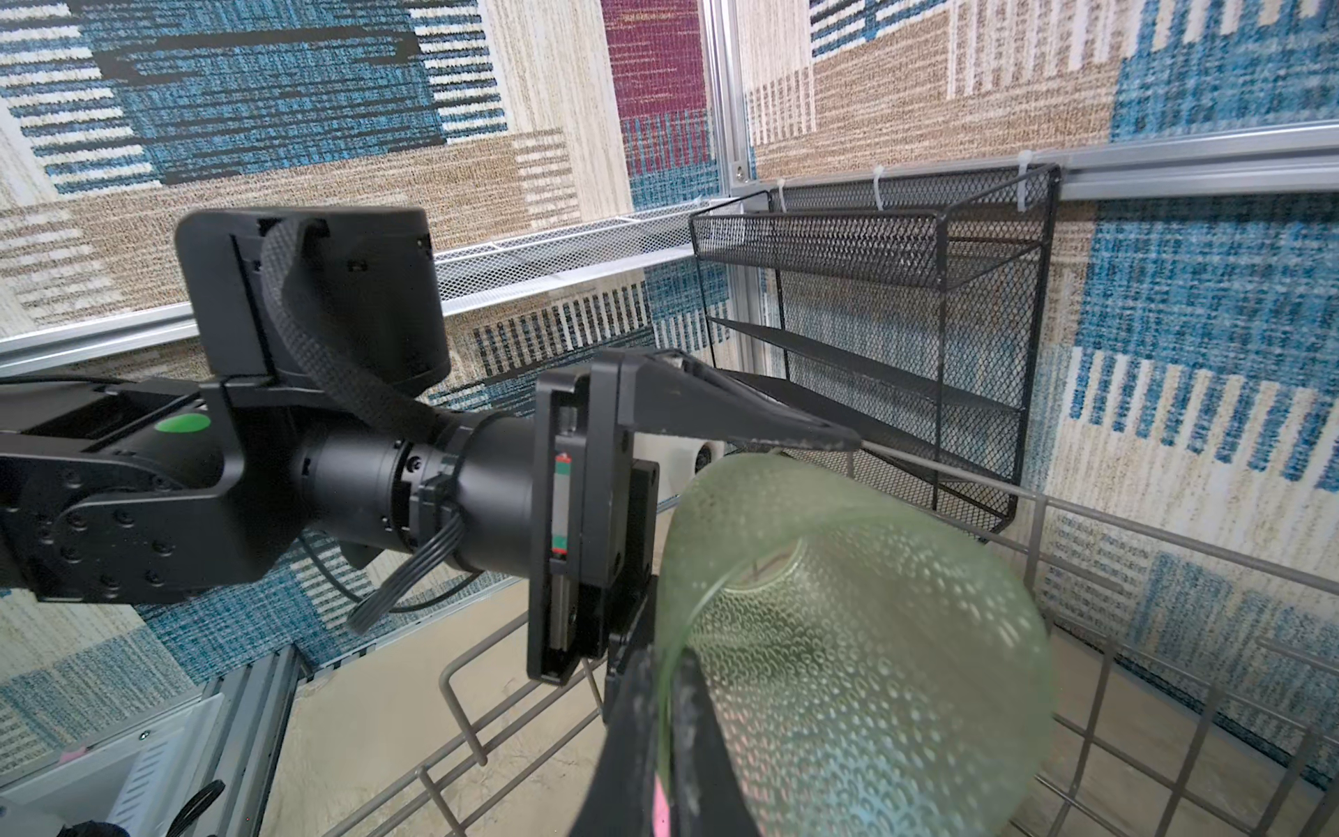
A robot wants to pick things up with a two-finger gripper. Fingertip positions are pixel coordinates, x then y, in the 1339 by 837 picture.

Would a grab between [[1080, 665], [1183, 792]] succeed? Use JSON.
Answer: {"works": true}

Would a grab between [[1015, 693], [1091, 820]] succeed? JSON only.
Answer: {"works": false, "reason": "misses"}

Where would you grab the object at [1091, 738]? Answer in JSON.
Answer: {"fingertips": [[1059, 688], [1117, 795]]}

